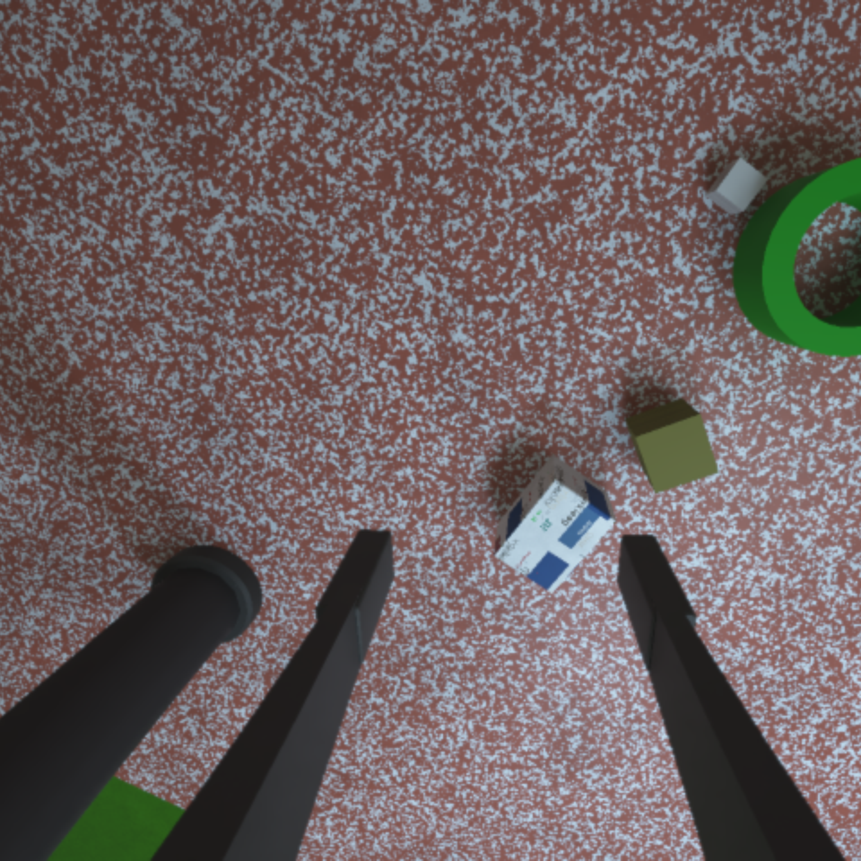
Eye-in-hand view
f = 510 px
Ignoring sideways offset, the box at (553, 524) is ahead of the fingertips along the gripper's pointing direction by 197 mm.
My fingers reach the cube at (736, 187) once I move 140 mm right, 119 mm up and 226 mm forward.
The off-center distance of pixel (332, 86) from the gripper centerline is 115 mm left.
With respect to the gripper tips, the lateral displacement of the block at (671, 445) is 110 mm right.
